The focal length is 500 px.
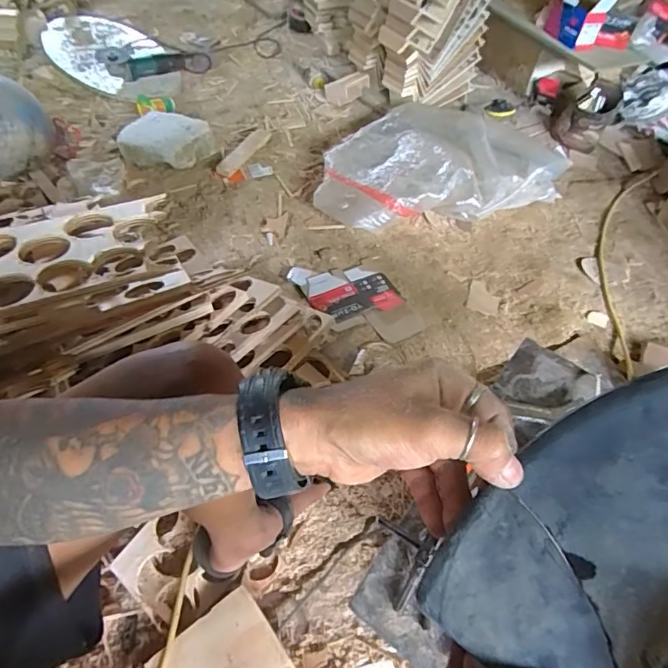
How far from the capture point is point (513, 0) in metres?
1.689

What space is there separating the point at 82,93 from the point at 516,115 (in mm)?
1520

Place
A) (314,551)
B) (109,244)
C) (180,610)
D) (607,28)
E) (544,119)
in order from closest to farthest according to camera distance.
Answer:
(109,244) < (180,610) < (314,551) < (607,28) < (544,119)

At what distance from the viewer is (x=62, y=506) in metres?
0.270

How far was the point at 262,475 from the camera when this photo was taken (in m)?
0.261

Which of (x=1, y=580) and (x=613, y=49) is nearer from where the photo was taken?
(x=1, y=580)

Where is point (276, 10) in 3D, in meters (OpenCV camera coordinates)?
(-0.253, -1.411, 2.177)

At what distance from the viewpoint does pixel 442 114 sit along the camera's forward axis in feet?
4.902

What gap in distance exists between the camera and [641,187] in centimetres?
155.7

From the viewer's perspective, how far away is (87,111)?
65.57 inches

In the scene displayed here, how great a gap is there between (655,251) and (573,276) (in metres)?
0.291

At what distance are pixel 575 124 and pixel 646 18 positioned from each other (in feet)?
1.097

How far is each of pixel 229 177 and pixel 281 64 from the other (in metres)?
0.880

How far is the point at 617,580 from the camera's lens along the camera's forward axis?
226mm

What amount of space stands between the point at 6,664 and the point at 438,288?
1.025 meters

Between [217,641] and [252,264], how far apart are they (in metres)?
0.780

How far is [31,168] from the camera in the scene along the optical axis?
1.395m

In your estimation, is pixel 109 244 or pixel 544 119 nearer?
pixel 109 244

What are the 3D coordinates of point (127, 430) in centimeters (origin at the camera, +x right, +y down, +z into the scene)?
(-11.3, 5.3, 27.3)

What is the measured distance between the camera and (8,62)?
6.162ft

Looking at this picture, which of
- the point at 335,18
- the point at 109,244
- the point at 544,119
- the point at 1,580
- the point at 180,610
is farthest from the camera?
the point at 335,18

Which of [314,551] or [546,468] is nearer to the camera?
[546,468]

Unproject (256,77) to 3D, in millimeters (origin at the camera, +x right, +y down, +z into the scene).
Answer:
(-295, -974, 1892)
